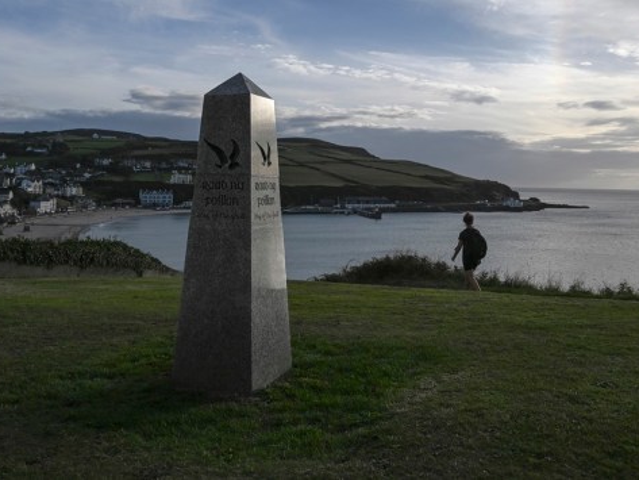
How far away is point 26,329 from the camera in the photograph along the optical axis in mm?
9570

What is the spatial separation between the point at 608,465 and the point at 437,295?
8.39 metres

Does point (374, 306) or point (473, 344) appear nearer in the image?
point (473, 344)

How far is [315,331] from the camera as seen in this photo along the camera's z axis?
9345mm

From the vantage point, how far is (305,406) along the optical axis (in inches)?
253

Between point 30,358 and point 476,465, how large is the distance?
511cm

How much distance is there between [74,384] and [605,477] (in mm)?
4747

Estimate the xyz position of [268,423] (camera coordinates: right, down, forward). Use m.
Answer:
(-0.43, 1.53, 6.12)

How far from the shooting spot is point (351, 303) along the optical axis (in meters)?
12.3

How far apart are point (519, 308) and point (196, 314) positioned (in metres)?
6.43

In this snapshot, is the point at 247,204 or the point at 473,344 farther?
the point at 473,344

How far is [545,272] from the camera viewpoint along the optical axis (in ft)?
114

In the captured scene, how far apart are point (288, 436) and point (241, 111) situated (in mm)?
2979

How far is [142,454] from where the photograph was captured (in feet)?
17.7

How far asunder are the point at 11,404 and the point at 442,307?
23.0ft

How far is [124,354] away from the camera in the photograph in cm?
810

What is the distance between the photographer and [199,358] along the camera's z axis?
22.9ft

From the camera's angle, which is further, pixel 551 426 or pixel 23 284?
pixel 23 284

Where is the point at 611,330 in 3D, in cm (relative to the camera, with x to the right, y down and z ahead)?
(395, 122, 988)

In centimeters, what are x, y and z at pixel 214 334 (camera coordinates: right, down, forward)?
(-99, 89, 694)

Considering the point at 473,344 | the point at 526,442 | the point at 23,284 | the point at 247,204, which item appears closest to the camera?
the point at 526,442

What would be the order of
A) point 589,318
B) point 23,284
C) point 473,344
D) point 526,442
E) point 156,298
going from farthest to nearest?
point 23,284
point 156,298
point 589,318
point 473,344
point 526,442

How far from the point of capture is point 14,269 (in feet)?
64.2
